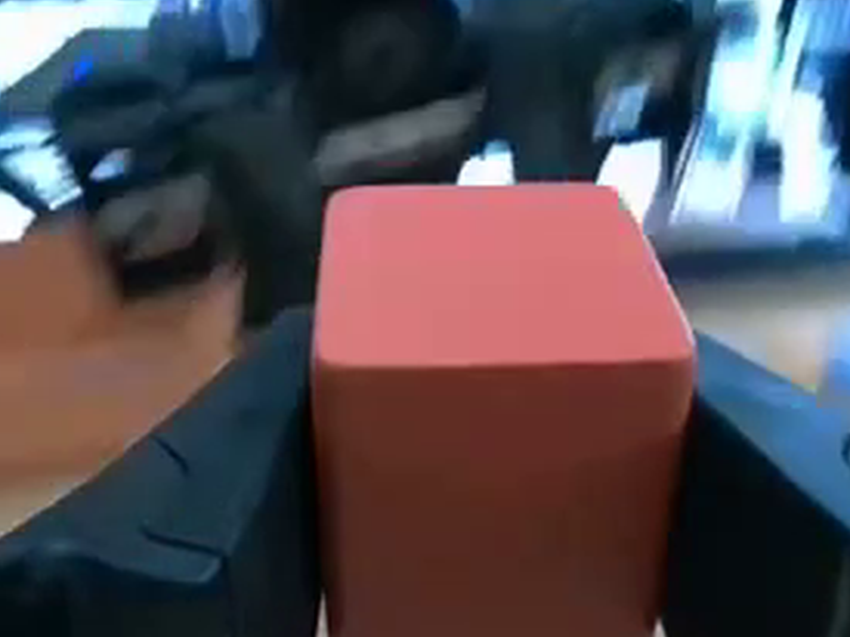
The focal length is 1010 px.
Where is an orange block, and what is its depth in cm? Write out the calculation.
Position in the image: (505, 338)
Edge pixels: (316, 457), (678, 457)
Span in the image = 678 - 316 = 362 px
Actual span ≈ 2.9 cm
Distance = focal length * actual span / span in the image = 1010 * 2.9 / 362 = 8.1 cm
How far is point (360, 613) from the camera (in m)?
0.086
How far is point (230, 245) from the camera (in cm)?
26.8
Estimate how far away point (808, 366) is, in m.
0.543
